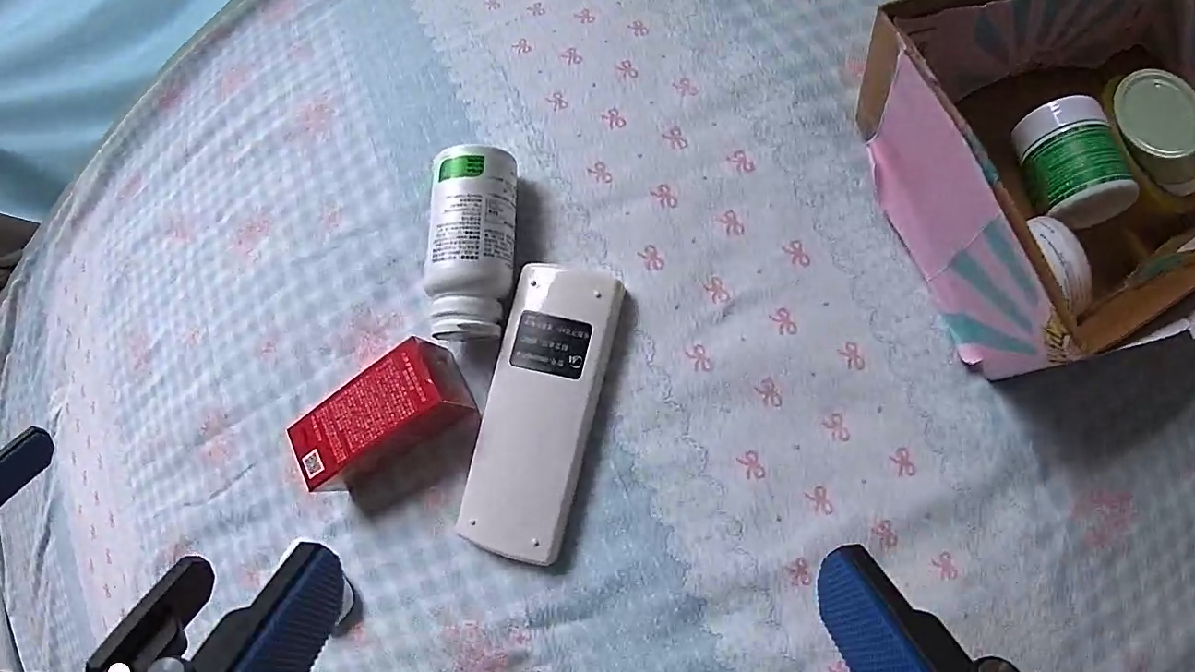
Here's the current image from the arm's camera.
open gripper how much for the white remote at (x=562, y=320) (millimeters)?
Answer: 55 mm.
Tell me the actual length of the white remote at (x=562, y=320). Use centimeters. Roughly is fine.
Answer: 15 cm.
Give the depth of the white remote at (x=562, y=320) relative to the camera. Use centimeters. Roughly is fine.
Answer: 29 cm.
